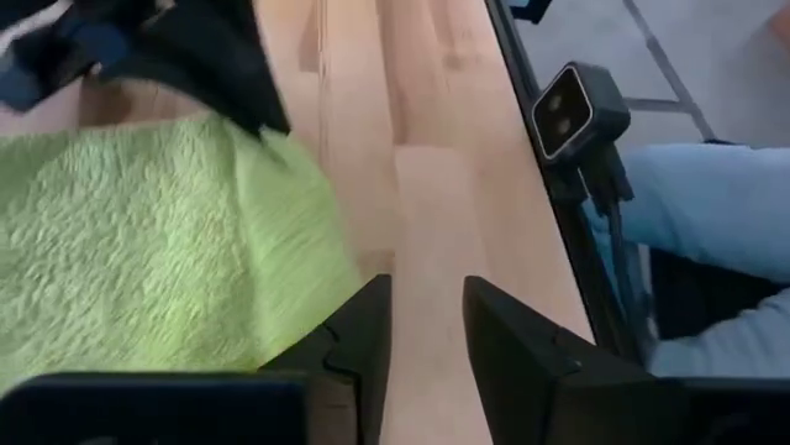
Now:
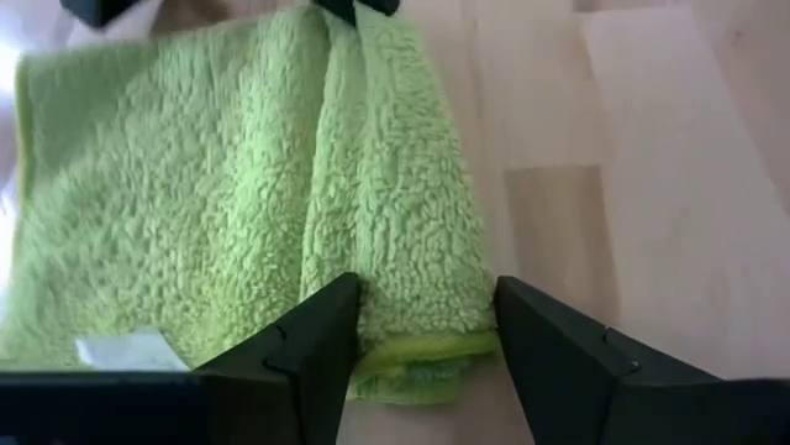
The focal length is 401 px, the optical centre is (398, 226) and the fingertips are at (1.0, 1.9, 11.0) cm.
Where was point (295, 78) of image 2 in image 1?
[202, 180]
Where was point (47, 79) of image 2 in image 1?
out of view
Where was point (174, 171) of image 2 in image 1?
[90, 245]
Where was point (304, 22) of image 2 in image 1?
[205, 134]
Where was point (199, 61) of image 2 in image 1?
[108, 154]
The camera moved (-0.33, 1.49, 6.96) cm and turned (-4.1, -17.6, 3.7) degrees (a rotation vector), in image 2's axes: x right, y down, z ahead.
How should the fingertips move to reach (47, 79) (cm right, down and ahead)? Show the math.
Same point in image 1: out of view, so can't triangulate
Depth by eye ≈ 14.4 cm
Right of the camera ≈ -12.8 cm
Down from the camera ≈ -5.3 cm
Offset = (right, down, depth) − fingertips = (-12.8, -5.3, 14.4) − (1.0, 1.9, 11.0) = (-13.8, -7.2, 3.4) cm
Between the fingers? no
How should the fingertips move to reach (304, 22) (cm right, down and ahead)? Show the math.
Same point in image 1: (205, 134)
Lens distortion: small
With the camera's turn undone = (205, 134) rotated by (4.1, 17.6, -3.7) degrees = (333, 121)
Shift in y = 121 − 22 = 99 px
Pixels from centre = 121 − 226 = -105 px
Depth = (focal length × move down − pixels from centre × move ahead) ÷ shift = (401 × 1.49 − (-105) × 6.96) ÷ 99 = (597.49 − (-730.8)) ÷ 99 = 1328.29 ÷ 99 = 13.4 cm
Right of the camera = (x − centre x) × depth ÷ focal length = (304 − 398) × 13.4 ÷ 401 = -3.1 cm
Down from the camera = (y − centre y) × depth ÷ focal length = (22 − 226) × 13.4 ÷ 401 = -6.8 cm
Offset = (right, down, depth) − fingertips = (-3.1, -6.8, 13.4) − (1.0, 1.9, 11.0) = (-4.1, -8.7, 2.4) cm
Between the fingers? no
